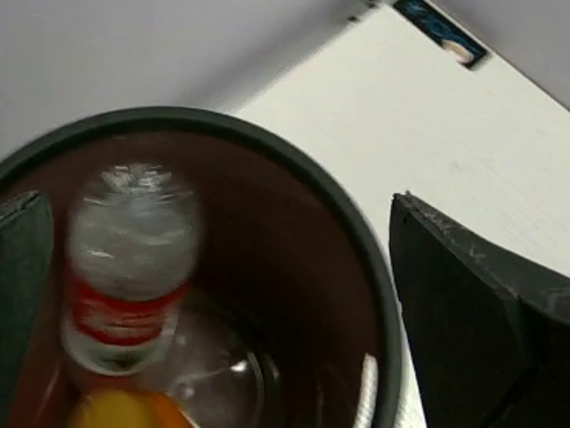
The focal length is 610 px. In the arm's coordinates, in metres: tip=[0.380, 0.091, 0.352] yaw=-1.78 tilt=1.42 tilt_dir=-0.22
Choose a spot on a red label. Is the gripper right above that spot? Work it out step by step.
Red label: at (125, 315)
Where the gripper would land: (198, 397)
Error right in the picture ≈ -0.037 m
Error up in the picture ≈ 0.012 m
Picture right, in the arm's axes = (cos(yaw), sin(yaw)) = (cos(-1.78), sin(-1.78)) = (-0.208, -0.978)
Picture up, in the arm's axes = (-sin(yaw), cos(yaw)) = (0.978, -0.208)
Move = error right · picture right + error up · picture up = -0.037 · (-0.208, -0.978) + 0.012 · (0.978, -0.208) = (0.019, 0.034) m
New position = tip + move = (0.380, 0.091) + (0.019, 0.034) = (0.399, 0.125) m
Distance to move = √(0.019² + 0.034²) = 0.039 m
Lined up (within 0.02 m)? 0.039 ≥ 0.02, so no
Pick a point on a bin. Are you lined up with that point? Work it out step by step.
Bin: at (363, 254)
Where the gripper would land: (198, 397)
Error right in the picture ≈ 0.065 m
Error up in the picture ≈ 0.027 m
Picture right, in the arm's axes = (cos(yaw), sin(yaw)) = (cos(-1.78), sin(-1.78)) = (-0.208, -0.978)
Picture up, in the arm's axes = (-sin(yaw), cos(yaw)) = (0.978, -0.208)
Move = error right · picture right + error up · picture up = 0.065 · (-0.208, -0.978) + 0.027 · (0.978, -0.208) = (0.013, -0.069) m
New position = tip + move = (0.380, 0.091) + (0.013, -0.069) = (0.393, 0.022) m
Distance to move = √(0.013² + (-0.069)²) = 0.070 m
Lined up (within 0.02 m)? 0.070 ≥ 0.02, so no
